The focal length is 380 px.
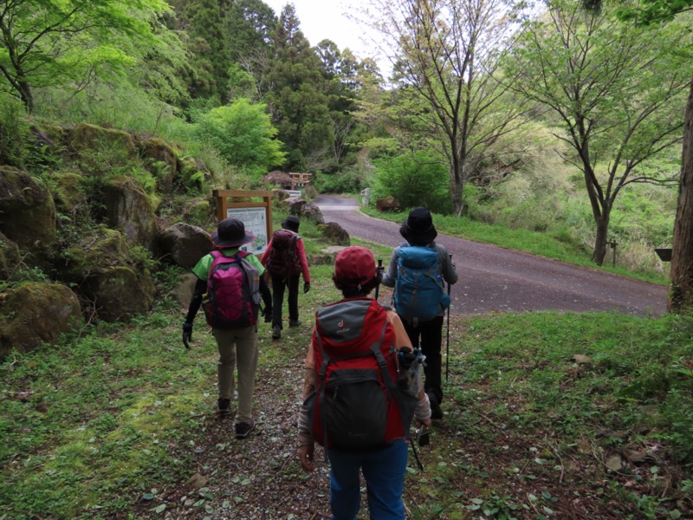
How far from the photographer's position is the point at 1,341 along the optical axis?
4.20 m

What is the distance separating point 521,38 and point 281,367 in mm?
12255

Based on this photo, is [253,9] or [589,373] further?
[253,9]

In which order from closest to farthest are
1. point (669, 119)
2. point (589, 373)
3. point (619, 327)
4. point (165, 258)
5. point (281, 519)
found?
point (281, 519)
point (589, 373)
point (619, 327)
point (165, 258)
point (669, 119)

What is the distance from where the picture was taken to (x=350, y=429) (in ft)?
5.52

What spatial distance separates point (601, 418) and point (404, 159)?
1650 centimetres

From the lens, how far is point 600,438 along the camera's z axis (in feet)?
10.1

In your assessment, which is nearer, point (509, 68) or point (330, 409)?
point (330, 409)

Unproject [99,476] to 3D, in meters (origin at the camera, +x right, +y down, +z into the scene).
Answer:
(-1.84, 1.61, 2.83)

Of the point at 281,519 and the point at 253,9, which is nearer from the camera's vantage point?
the point at 281,519

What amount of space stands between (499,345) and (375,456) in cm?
395

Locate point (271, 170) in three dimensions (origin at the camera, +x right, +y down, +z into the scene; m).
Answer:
(-6.18, -7.40, 31.42)

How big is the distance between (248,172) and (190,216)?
18.9 feet

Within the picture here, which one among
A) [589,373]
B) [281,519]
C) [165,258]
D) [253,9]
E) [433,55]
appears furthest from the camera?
[253,9]

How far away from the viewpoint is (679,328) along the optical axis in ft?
13.8

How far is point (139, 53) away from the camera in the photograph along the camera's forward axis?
34.7 feet

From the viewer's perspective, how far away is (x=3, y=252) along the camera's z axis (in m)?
4.67

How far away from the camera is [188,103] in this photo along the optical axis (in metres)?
21.8

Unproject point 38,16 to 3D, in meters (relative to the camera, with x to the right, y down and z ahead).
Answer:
(-5.79, -4.58, 7.16)

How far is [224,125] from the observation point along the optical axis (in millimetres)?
14898

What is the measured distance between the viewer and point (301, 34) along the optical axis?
3828 centimetres

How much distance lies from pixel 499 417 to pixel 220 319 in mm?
2713

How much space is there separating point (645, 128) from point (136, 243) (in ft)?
44.9
